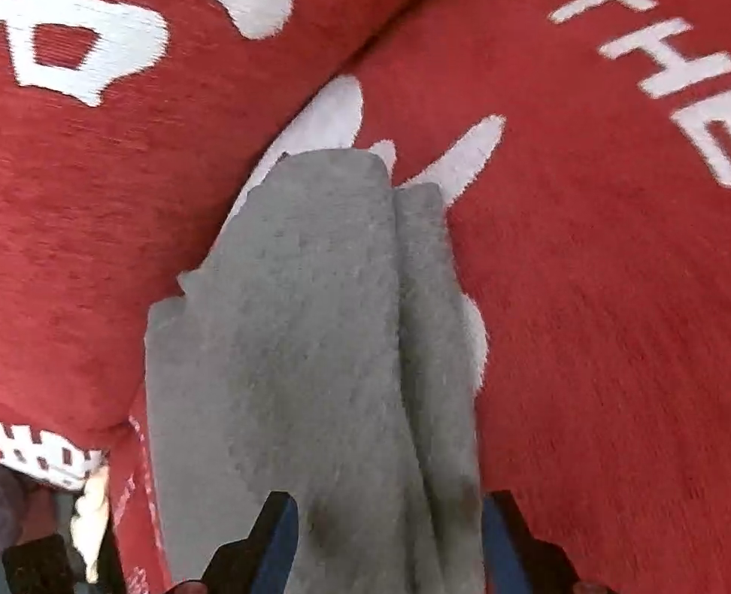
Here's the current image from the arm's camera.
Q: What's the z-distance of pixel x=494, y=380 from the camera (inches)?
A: 5.2
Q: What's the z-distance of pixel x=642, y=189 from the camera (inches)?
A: 4.3
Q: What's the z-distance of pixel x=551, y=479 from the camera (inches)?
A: 4.4
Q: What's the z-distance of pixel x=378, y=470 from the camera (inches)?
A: 4.8
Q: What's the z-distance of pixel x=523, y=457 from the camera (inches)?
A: 4.7
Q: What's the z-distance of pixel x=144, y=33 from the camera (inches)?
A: 5.7
